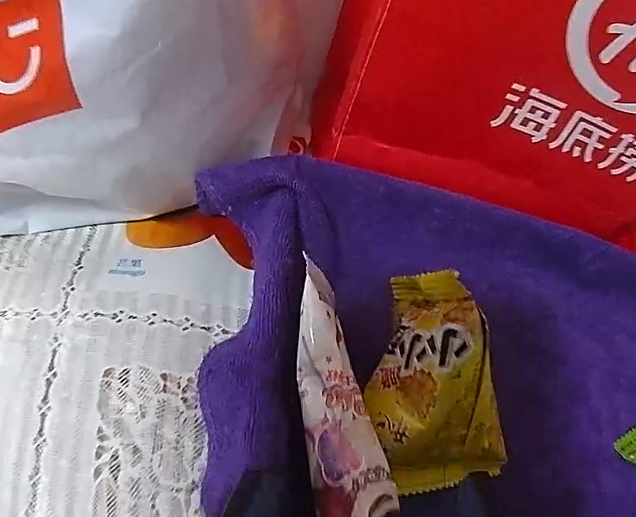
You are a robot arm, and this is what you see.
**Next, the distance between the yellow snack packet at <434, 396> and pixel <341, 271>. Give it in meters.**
about 0.09 m

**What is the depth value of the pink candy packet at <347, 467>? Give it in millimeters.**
about 140 mm

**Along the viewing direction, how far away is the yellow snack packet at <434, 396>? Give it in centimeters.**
about 15 cm

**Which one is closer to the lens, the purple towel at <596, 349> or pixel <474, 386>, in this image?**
pixel <474, 386>

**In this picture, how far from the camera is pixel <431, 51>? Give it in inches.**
about 7 in

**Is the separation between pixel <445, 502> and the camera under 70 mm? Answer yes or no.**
no

